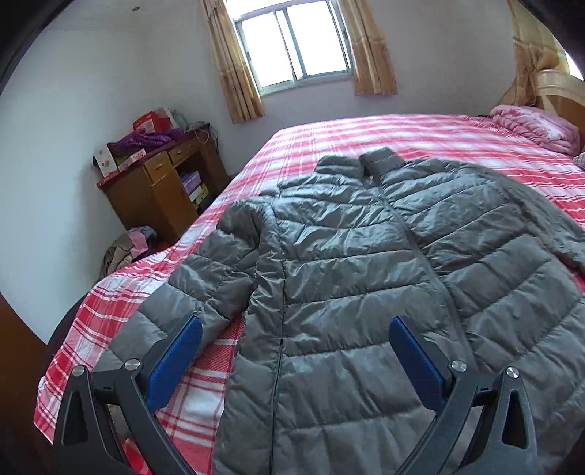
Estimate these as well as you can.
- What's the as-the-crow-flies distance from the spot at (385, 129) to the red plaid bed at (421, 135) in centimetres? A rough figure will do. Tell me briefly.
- Straight line: 18 cm.
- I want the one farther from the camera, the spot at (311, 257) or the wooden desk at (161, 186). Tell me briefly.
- The wooden desk at (161, 186).
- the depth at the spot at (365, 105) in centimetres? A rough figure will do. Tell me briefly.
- Estimated at 178 cm.
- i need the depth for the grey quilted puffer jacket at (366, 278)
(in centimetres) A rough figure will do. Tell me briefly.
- Roughly 23 cm.
